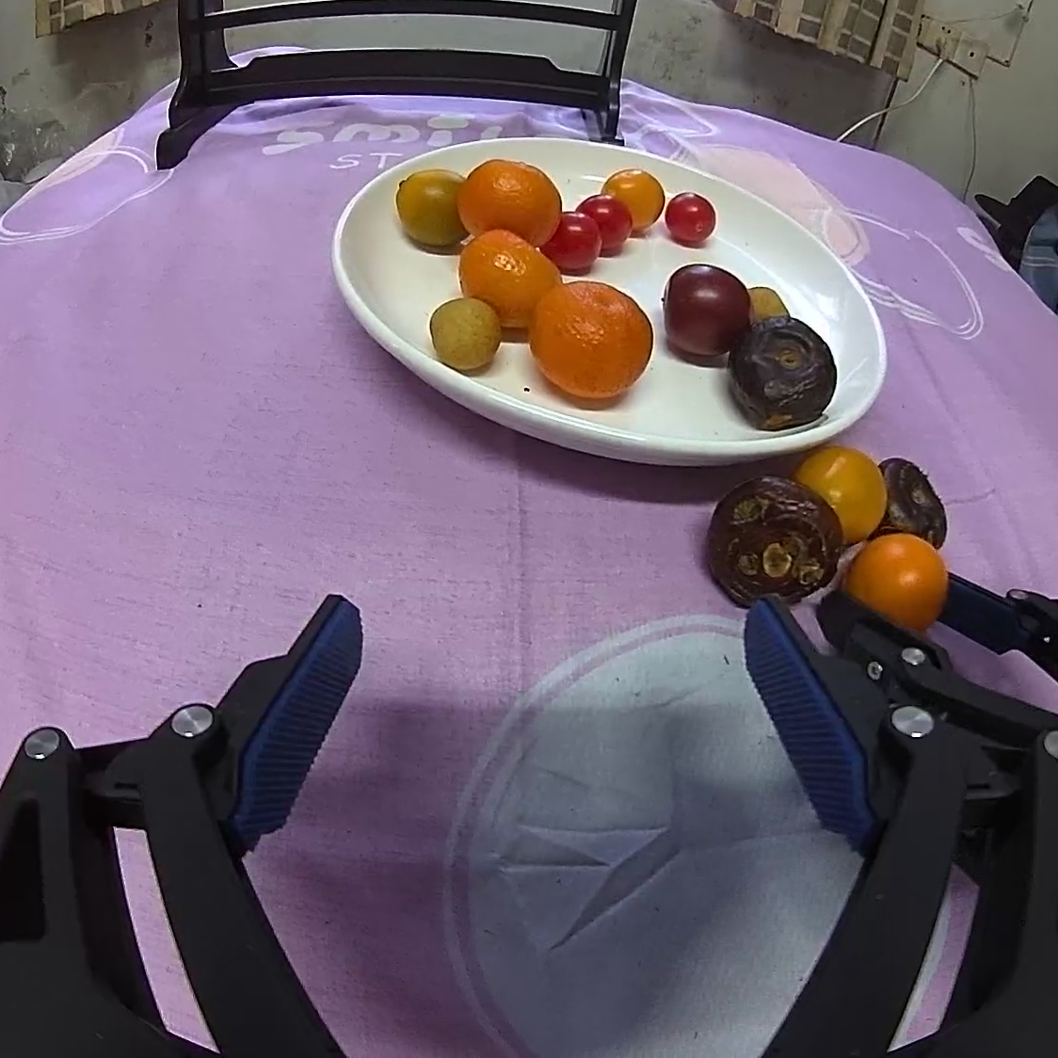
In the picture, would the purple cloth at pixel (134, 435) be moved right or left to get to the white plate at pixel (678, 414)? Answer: right
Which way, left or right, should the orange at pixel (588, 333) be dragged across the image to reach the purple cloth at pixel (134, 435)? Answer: left
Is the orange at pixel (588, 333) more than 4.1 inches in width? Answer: No.
